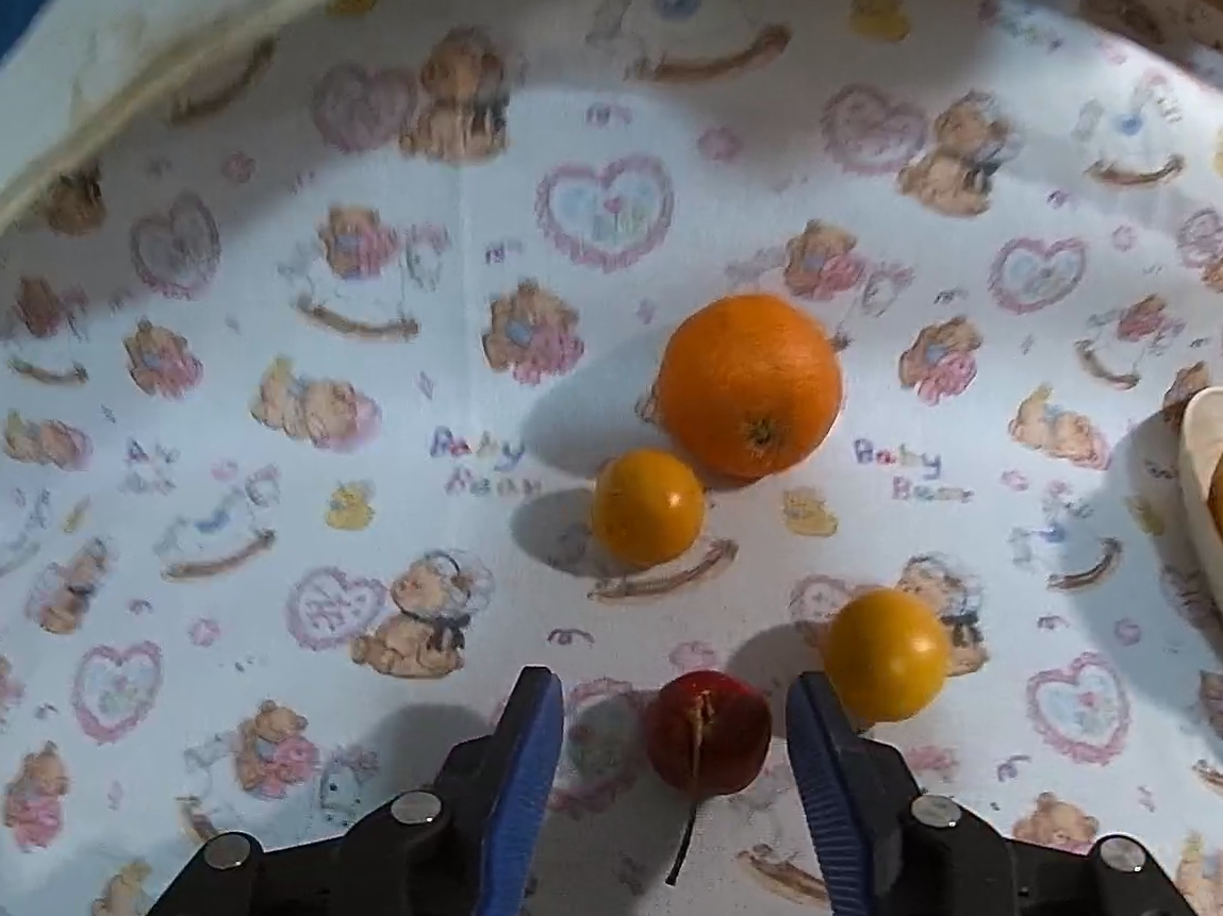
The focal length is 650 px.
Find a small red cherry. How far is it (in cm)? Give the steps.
Position in the image: (710, 731)
Opposite edges: (654, 696), (760, 772)
Apparent size = √((760 - 654)² + (772 - 696)²) = 130 px
Physical size ≈ 2.6 cm
Distance from the camera = focal length · physical size / apparent size = 650 · 2.6 / 130 = 13.0 cm
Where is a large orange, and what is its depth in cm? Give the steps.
Position in the image: (747, 385)
Opposite edges: (686, 318), (811, 453)
Apparent size = √((811 - 686)² + (453 - 318)²) = 184 px
Physical size ≈ 4.9 cm
Distance from the camera = focal length · physical size / apparent size = 650 · 4.9 / 184 = 17.3 cm
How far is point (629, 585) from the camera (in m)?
0.165
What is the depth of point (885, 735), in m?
0.140
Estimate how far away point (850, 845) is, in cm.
7.5
